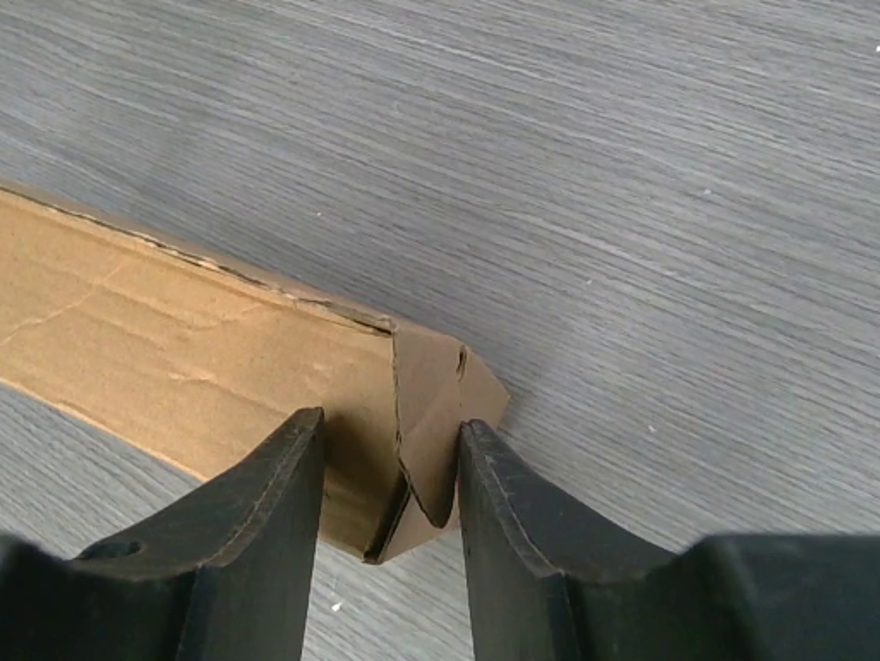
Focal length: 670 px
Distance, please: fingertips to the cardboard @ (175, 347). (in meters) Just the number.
0.057

